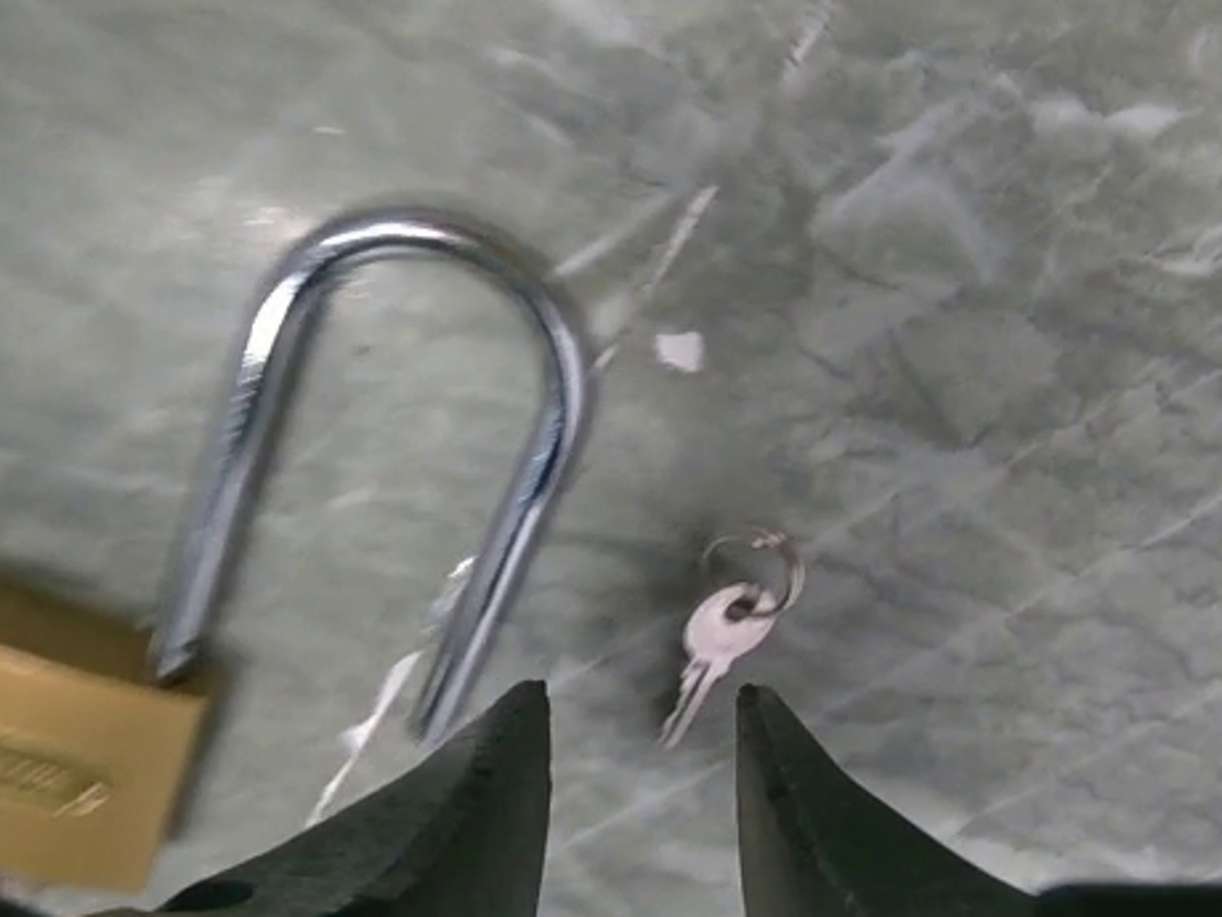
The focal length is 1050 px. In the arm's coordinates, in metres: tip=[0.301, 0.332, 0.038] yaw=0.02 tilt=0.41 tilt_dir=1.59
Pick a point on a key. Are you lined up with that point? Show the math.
Key: pixel (729, 625)
Where the gripper would land: (643, 635)
Gap right in the picture ~ 0.014 m
Gap up in the picture ~ 0.003 m
Picture right, in the arm's axes = (cos(yaw), sin(yaw)) = (cos(0.02), sin(0.02)) = (1.000, 0.020)
Picture up, in the arm's axes = (-sin(yaw), cos(yaw)) = (-0.020, 1.000)
Move = gap right * picture right + gap up * picture up = 0.014 * (1.000, 0.020) + 0.003 * (-0.020, 1.000) = (0.014, 0.003) m
New position = tip + move = (0.301, 0.332) + (0.014, 0.003) = (0.315, 0.335) m
Length of the move = sqrt(0.014**2 + 0.003**2) = 0.014 m
Lined up (within 0.02 m)? 0.014 < 0.02, so yes
